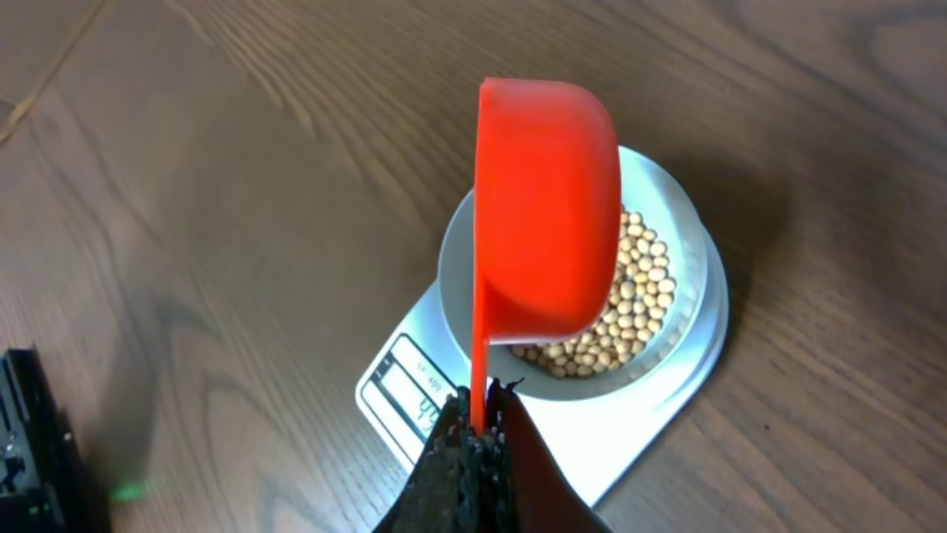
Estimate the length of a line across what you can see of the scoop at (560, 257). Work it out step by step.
Physical size: about 2.8 cm
Edges: (475, 255), (614, 259)
Size in pixels = sqrt((614 - 475)^2 + (259 - 255)^2) = 139 px
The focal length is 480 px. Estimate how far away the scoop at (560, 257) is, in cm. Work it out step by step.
Depth = focal length * physical size / size in pixels = 480 * 2.8 / 139 = 9.7 cm
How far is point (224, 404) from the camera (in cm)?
38.6
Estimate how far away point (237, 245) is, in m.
0.426
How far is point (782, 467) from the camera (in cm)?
22.9
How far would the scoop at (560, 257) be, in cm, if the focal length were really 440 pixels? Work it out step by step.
Depth = focal length * physical size / size in pixels = 440 * 2.8 / 139 = 8.9 cm
